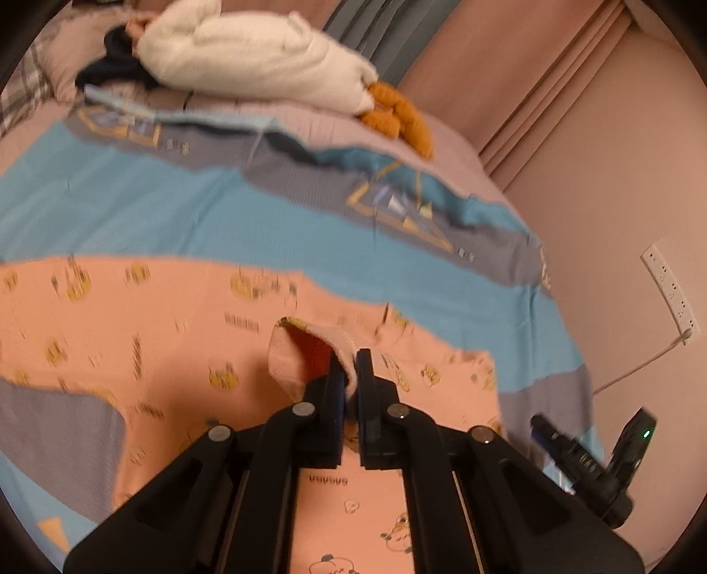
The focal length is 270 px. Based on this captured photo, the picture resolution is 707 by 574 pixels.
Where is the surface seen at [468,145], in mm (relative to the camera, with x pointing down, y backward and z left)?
(-664, -1055, -527)

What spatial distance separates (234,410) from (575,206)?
5.080 ft

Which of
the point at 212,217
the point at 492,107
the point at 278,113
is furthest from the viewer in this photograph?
the point at 492,107

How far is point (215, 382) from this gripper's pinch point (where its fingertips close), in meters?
0.128

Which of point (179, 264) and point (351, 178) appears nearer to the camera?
point (179, 264)

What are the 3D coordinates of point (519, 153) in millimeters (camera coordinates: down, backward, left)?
(-781, -1210, -950)

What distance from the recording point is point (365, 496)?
18.0 centimetres

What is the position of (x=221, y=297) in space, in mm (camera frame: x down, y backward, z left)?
(8, -231, 124)

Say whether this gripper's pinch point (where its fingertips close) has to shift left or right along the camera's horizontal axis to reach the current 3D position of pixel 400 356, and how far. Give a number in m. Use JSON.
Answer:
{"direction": "right", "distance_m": 0.050}

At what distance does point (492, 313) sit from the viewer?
0.452 meters

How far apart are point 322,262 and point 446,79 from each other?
121.3 centimetres

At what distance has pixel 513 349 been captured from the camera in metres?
0.417

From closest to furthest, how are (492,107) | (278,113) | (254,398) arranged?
(254,398) < (278,113) < (492,107)

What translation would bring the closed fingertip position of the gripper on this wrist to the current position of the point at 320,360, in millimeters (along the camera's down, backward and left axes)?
(1, -2, 17)

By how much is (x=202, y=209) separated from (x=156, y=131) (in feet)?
0.836

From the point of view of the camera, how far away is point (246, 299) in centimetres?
24.4

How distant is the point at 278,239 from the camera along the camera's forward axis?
0.313 meters

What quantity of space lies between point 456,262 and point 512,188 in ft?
4.205

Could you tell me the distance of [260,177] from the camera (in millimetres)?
361

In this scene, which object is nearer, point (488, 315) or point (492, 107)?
point (488, 315)

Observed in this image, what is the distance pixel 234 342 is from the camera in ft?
0.701

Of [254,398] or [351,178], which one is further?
[351,178]

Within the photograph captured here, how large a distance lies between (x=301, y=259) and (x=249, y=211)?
0.308ft

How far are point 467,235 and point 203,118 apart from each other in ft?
1.983

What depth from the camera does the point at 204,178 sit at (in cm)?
29.5

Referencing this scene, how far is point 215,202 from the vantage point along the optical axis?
0.288 meters

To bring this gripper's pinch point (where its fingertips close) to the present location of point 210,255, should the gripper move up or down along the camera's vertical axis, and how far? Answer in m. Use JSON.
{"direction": "up", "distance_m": 0.069}
